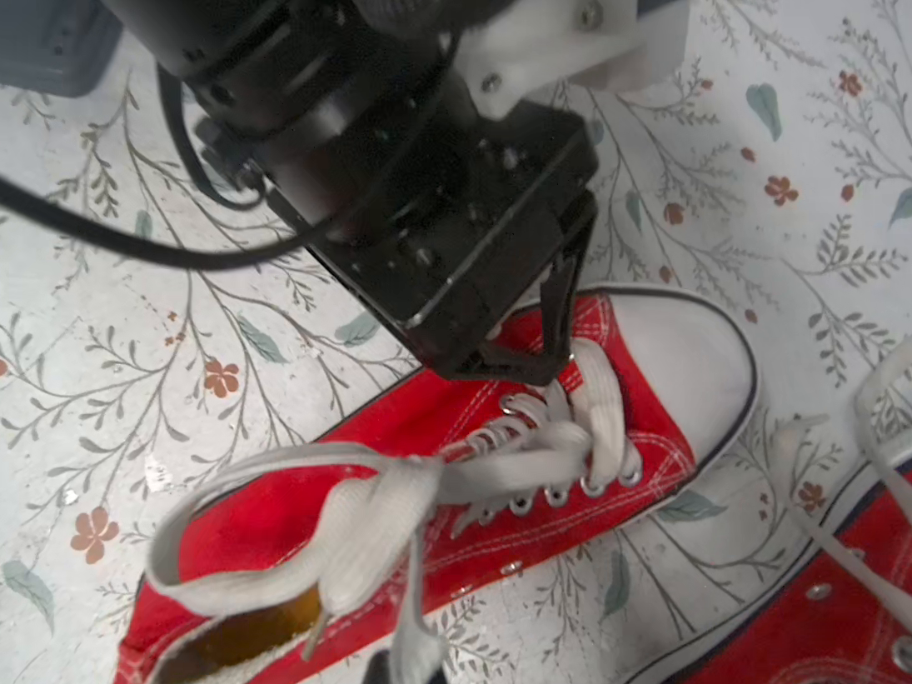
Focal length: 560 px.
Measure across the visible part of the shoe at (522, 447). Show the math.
Physical size: about 23.5 cm
Edges: (121, 645), (744, 338)
Size in pixels = sqrt((744 - 121)^2 + (645 - 338)^2) = 695 px
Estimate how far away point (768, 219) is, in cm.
28.0
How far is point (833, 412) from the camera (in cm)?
25.8
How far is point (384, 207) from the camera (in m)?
0.14
